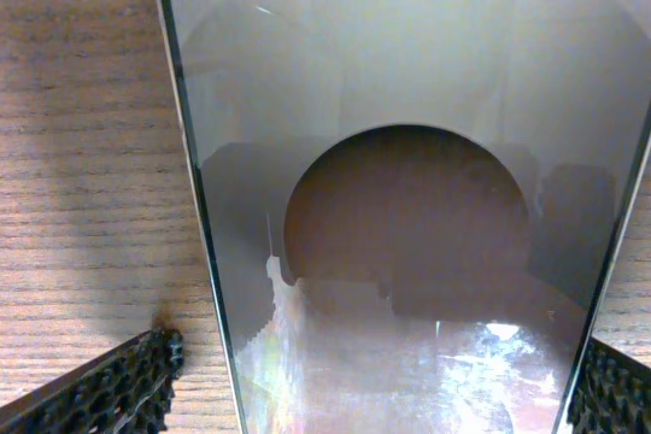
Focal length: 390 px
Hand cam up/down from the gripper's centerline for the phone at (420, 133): up
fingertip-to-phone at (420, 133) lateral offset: 0.8 centimeters right
